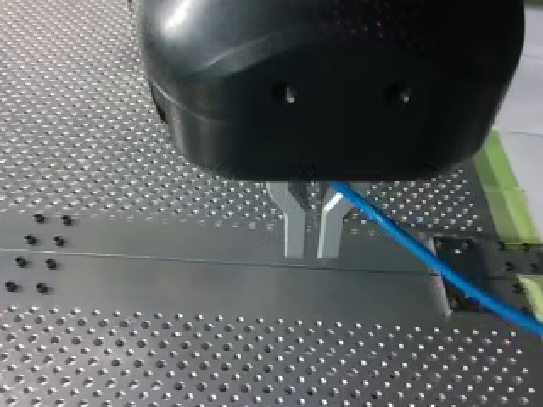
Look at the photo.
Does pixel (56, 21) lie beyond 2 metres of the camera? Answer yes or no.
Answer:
no
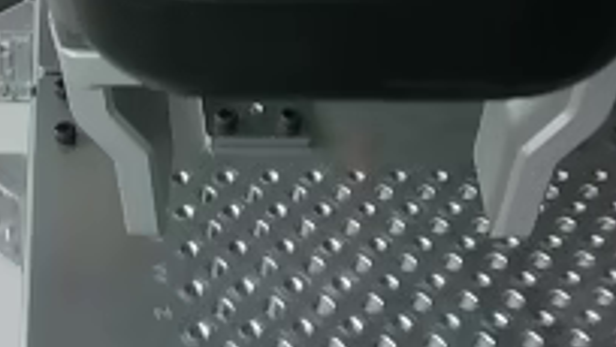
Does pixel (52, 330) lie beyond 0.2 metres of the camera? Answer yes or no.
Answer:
yes
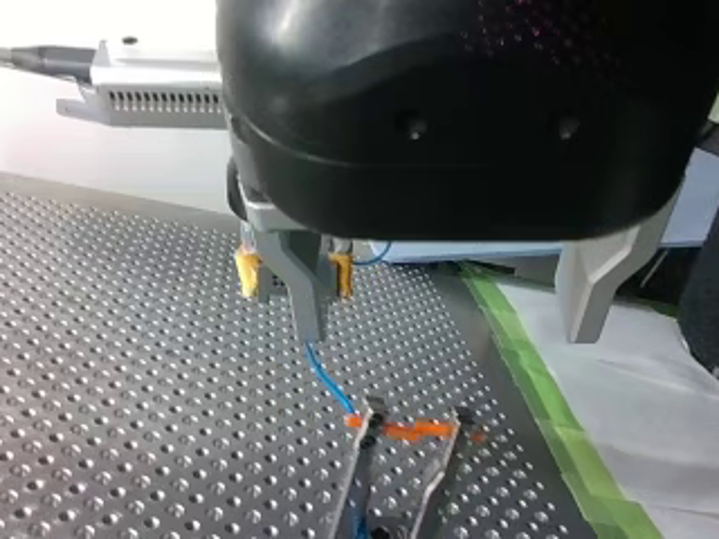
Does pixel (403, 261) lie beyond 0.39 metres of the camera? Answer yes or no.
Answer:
yes
